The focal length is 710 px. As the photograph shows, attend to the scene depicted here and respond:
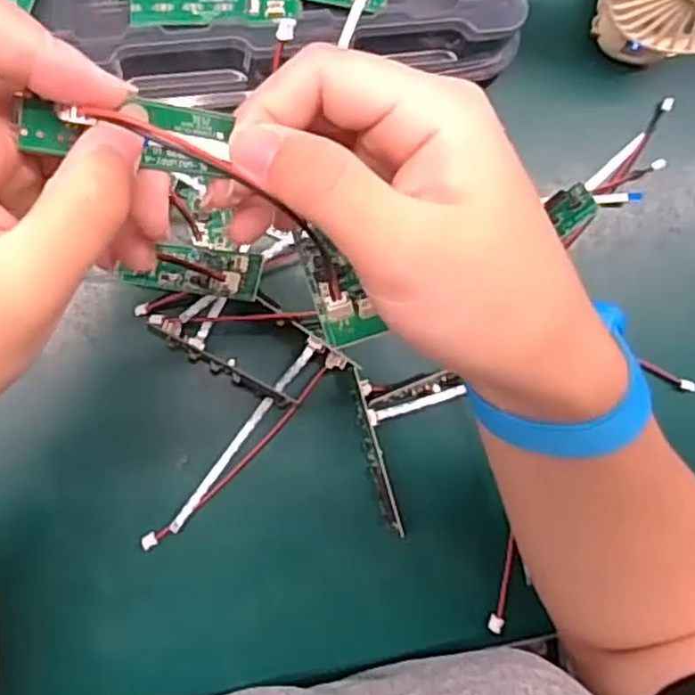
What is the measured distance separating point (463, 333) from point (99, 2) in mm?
273

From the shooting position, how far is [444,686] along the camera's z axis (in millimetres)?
289

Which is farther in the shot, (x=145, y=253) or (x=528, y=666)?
(x=528, y=666)

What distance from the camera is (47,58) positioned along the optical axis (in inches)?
5.68

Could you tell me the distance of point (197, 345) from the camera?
13.63 inches

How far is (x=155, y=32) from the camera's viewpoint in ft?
1.020

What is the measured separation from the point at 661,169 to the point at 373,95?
29.0 centimetres

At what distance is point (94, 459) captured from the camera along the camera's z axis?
35.3 cm

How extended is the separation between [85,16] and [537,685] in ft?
1.146

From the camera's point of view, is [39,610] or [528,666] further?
[39,610]

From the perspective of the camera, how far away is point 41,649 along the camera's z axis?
33.4 cm

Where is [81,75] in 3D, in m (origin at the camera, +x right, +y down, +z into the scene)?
(-0.060, -0.062, 0.150)

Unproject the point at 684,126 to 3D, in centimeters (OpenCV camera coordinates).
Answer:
(19.0, -12.8, 41.9)

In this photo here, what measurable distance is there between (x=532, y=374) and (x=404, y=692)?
0.167 metres

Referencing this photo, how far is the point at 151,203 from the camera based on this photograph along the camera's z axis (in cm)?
18.5

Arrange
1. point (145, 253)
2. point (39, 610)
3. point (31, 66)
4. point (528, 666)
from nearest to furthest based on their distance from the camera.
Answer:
point (31, 66) < point (145, 253) < point (528, 666) < point (39, 610)

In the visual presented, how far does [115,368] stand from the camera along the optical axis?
355 millimetres

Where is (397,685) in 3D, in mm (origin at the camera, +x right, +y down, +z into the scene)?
(18, 131, 300)

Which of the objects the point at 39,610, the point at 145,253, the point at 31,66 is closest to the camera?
the point at 31,66

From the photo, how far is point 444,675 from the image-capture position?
0.974 feet

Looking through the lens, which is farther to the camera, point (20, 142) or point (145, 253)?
point (145, 253)

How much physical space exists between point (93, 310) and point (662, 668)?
0.950 ft

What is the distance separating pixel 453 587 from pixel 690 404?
16.8 cm
